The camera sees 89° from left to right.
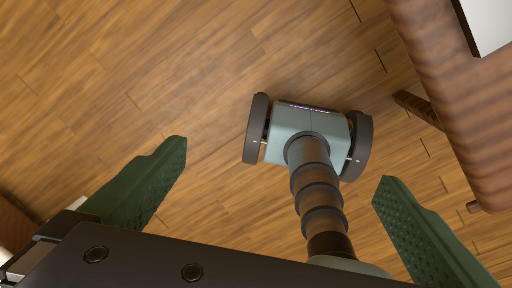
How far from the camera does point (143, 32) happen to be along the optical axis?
1.319 metres

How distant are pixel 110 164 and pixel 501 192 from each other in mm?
1822

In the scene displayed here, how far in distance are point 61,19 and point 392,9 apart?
1.529 m

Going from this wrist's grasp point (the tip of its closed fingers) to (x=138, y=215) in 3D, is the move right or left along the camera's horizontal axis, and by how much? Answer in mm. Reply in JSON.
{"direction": "left", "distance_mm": 59}

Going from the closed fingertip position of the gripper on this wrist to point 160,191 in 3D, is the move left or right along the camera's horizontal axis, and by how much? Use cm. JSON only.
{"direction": "left", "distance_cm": 5.7}

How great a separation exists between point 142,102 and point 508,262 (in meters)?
2.513

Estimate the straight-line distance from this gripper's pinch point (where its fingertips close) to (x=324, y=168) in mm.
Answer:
726

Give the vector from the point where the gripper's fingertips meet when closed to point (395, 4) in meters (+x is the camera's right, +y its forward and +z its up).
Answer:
(0.267, 0.377, 0.297)

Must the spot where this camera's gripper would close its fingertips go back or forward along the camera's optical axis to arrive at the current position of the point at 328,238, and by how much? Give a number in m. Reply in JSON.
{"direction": "forward", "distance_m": 0.428}

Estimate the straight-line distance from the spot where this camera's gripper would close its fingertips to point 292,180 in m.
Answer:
0.736

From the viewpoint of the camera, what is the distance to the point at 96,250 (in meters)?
0.056

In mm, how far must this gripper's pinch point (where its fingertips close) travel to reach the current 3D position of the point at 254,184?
1491

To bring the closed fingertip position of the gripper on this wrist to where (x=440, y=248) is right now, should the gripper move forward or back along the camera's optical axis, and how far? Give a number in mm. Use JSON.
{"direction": "back", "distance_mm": 54}

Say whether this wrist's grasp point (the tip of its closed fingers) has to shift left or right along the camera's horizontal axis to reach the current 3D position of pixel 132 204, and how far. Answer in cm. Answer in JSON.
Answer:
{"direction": "left", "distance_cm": 5.8}

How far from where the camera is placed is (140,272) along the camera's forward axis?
2.11 inches

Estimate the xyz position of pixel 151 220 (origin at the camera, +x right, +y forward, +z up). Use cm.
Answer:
(-71.8, 179.9, -52.5)

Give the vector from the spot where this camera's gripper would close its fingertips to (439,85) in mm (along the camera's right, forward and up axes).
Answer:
(390, 426, 144)

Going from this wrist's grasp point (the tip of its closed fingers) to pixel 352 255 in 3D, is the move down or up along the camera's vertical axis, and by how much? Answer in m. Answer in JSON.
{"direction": "down", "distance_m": 0.218}

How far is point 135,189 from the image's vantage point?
9.8cm

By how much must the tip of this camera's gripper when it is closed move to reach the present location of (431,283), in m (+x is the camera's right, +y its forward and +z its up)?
(0.050, -0.055, -0.036)
